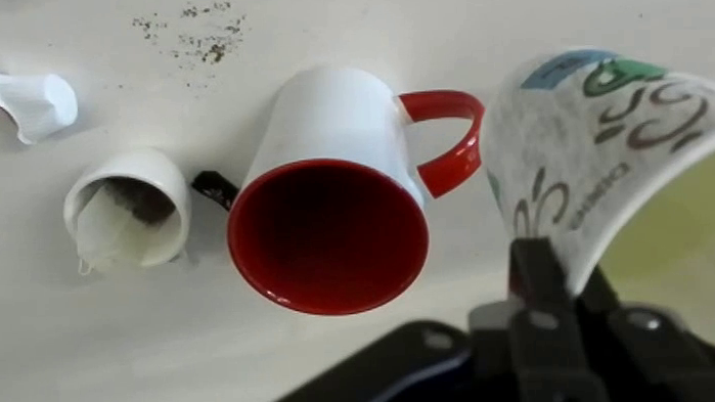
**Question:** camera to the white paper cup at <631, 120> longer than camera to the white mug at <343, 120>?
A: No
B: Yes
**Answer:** A

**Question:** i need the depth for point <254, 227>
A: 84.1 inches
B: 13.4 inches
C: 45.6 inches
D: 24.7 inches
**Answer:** B

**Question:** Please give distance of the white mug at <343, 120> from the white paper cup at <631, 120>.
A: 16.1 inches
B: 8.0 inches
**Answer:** B

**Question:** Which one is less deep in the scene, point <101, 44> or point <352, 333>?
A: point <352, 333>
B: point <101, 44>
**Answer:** B

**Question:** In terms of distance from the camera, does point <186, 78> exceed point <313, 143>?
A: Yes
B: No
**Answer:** A

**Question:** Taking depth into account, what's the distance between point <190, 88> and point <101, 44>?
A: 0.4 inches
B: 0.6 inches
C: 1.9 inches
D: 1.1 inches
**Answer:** C

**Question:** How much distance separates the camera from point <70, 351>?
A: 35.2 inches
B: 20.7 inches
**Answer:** B

